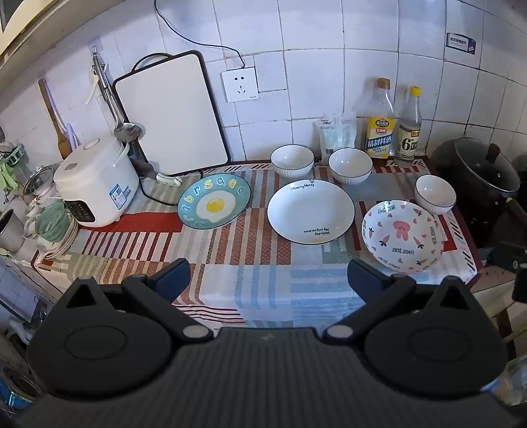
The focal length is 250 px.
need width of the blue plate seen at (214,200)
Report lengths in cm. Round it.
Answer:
~19 centimeters
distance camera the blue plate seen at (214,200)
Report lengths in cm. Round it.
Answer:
~63 centimeters
